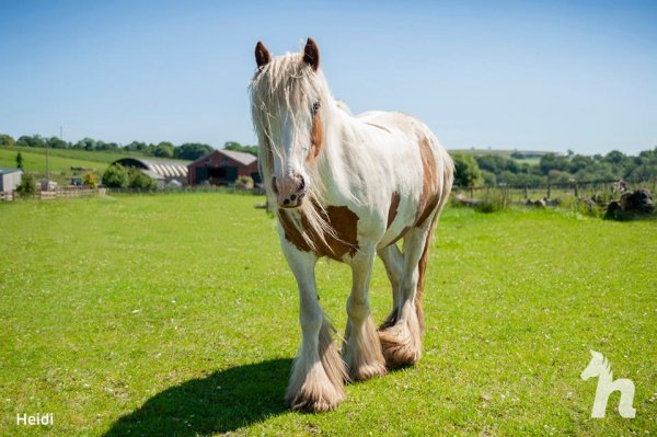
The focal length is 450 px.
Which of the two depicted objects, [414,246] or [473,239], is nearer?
[414,246]

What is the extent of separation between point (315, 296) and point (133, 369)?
2.70 meters

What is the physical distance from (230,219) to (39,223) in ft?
30.9

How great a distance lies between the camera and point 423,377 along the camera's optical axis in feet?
17.5

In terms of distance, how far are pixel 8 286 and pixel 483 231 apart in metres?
15.3

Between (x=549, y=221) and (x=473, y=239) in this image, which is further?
(x=549, y=221)

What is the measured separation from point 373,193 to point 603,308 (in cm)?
546

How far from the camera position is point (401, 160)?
5.31 metres

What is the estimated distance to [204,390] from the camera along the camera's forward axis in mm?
5090

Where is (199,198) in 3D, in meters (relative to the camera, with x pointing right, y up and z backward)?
(-13.08, 2.00, -45.97)

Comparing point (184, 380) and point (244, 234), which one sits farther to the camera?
point (244, 234)

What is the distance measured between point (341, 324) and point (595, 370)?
3.57 meters

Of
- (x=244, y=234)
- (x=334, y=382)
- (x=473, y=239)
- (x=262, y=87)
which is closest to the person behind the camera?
(x=262, y=87)

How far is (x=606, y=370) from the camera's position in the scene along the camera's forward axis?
527 cm

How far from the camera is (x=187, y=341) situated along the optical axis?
6699 millimetres

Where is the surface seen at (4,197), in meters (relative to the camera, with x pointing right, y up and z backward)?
(-26.91, 1.73, -37.59)

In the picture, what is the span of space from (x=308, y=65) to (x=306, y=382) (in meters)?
3.10

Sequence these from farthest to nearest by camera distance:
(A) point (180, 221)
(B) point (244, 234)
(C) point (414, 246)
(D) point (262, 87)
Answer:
(A) point (180, 221) → (B) point (244, 234) → (C) point (414, 246) → (D) point (262, 87)

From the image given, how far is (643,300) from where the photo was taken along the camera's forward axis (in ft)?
26.2

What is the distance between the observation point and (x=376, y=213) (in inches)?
184

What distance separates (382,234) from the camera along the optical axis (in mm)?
4875

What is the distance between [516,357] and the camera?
18.9ft

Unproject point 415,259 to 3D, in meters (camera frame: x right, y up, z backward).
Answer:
(1.20, -0.56, -6.21)
